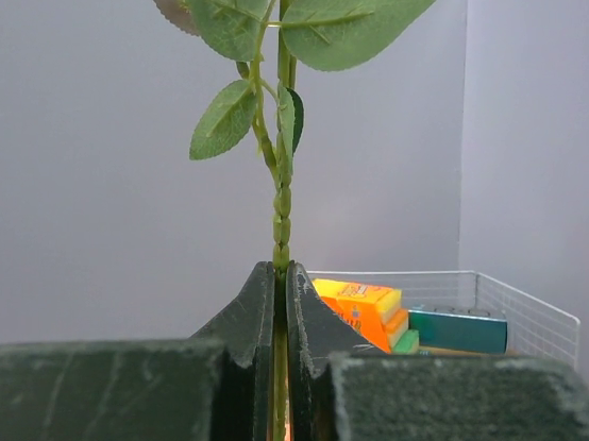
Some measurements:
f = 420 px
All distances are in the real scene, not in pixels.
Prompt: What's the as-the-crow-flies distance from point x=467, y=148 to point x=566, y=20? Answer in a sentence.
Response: From point x=467, y=148 to point x=566, y=20 it is 21.4 cm.

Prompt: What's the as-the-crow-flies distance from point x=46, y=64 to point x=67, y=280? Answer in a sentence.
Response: From point x=46, y=64 to point x=67, y=280 it is 27.8 cm.

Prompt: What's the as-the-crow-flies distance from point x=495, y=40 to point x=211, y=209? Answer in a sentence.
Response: From point x=495, y=40 to point x=211, y=209 it is 44.4 cm.

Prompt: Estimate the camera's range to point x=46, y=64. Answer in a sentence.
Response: Point x=46, y=64 is at a depth of 51.9 cm.

